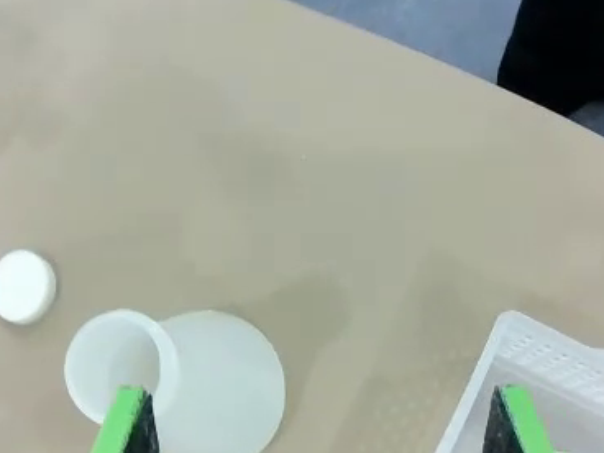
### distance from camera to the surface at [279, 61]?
The camera is 45.6 centimetres from the surface at [279, 61].

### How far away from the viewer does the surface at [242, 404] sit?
Approximately 33.5 centimetres.

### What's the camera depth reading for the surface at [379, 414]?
The surface at [379, 414] sits about 36.7 centimetres away.

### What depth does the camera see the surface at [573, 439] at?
The surface at [573, 439] sits about 34.9 centimetres away.

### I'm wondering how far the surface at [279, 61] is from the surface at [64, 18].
Close to 21.3 centimetres.

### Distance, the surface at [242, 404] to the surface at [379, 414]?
About 9.3 centimetres.

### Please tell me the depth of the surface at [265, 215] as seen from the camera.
About 41.6 centimetres from the camera.

